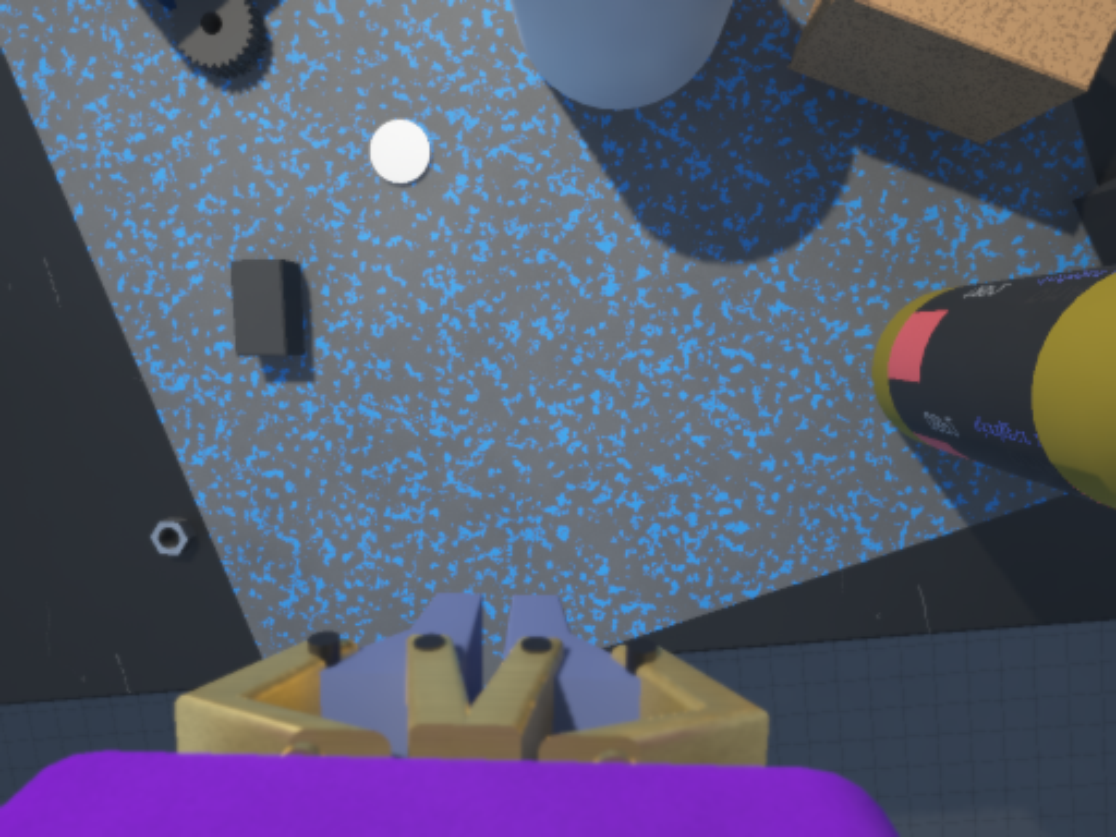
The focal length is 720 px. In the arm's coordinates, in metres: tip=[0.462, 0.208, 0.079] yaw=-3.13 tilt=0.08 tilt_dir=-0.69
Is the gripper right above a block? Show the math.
Block: at (267, 308)
Where the gripper would land: (552, 483)
Offset right in the picture ≈ -0.102 m
Offset up in the picture ≈ 0.063 m
Picture right, in the arm's axes = (cos(yaw), sin(yaw)) = (cos(-3.13), sin(-3.13)) = (-1.000, -0.012)
Picture up, in the arm's axes = (-sin(yaw), cos(yaw)) = (0.012, -1.000)
Move = offset right × picture right + offset up × picture up = -0.102 × (-1.000, -0.012) + 0.063 × (0.012, -1.000) = (0.103, -0.062) m
Target = tip + move = (0.462, 0.208) + (0.103, -0.062) = (0.565, 0.146) m
Distance to move = √(0.103² + (-0.062)²) = 0.120 m
Lined up (within 0.02 m)? 0.120 ≥ 0.02, so no
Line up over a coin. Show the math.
Coin: at (399, 151)
Where the gripper would land: (552, 483)
Offset right in the picture ≈ -0.059 m
Offset up in the picture ≈ 0.122 m
Picture right, in the arm's axes = (cos(yaw), sin(yaw)) = (cos(-3.13), sin(-3.13)) = (-1.000, -0.012)
Picture up, in the arm's axes = (-sin(yaw), cos(yaw)) = (0.012, -1.000)
Move = offset right × picture right + offset up × picture up = -0.059 × (-1.000, -0.012) + 0.122 × (0.012, -1.000) = (0.060, -0.121) m
Target = tip + move = (0.462, 0.208) + (0.060, -0.121) = (0.522, 0.087) m
Distance to move = √(0.060² + (-0.121)²) = 0.135 m
Already lined up (within 0.02 m)? 0.135 ≥ 0.02, so no
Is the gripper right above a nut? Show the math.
Nut: at (164, 539)
Where the gripper would land: (552, 483)
Offset right in the picture ≈ -0.152 m
Offset up in the picture ≈ -0.027 m
Picture right, in the arm's axes = (cos(yaw), sin(yaw)) = (cos(-3.13), sin(-3.13)) = (-1.000, -0.012)
Picture up, in the arm's axes = (-sin(yaw), cos(yaw)) = (0.012, -1.000)
Move = offset right × picture right + offset up × picture up = -0.152 × (-1.000, -0.012) + (-0.027) × (0.012, -1.000) = (0.152, 0.029) m
Target = tip + move = (0.462, 0.208) + (0.152, 0.029) = (0.614, 0.237) m
Distance to move = √(0.152² + 0.029²) = 0.155 m
Lined up (within 0.02 m)? 0.155 ≥ 0.02, so no
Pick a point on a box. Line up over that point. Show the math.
Box: at (957, 57)
Where the gripper would land: (552, 483)
Offset right in the picture ≈ 0.116 m
Offset up in the picture ≈ 0.138 m
Picture right, in the arm's axes = (cos(yaw), sin(yaw)) = (cos(-3.13), sin(-3.13)) = (-1.000, -0.012)
Picture up, in the arm's axes = (-sin(yaw), cos(yaw)) = (0.012, -1.000)
Move = offset right × picture right + offset up × picture up = 0.116 × (-1.000, -0.012) + 0.138 × (0.012, -1.000) = (-0.114, -0.139) m
Target = tip + move = (0.462, 0.208) + (-0.114, -0.139) = (0.348, 0.069) m
Distance to move = √((-0.114)² + (-0.139)²) = 0.180 m
Already lined up (within 0.02 m)? 0.180 ≥ 0.02, so no
